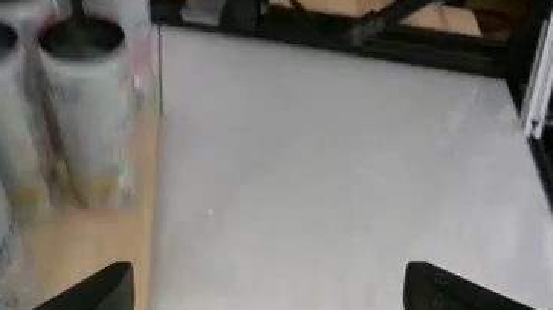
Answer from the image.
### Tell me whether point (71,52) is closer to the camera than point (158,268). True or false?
True.

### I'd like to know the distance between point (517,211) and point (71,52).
0.466 metres.

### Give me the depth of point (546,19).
0.642 metres.

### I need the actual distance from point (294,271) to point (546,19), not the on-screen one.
0.449 metres.

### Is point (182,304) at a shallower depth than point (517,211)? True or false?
True.

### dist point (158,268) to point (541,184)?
0.429 metres.

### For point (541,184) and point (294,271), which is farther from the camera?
Point (541,184).

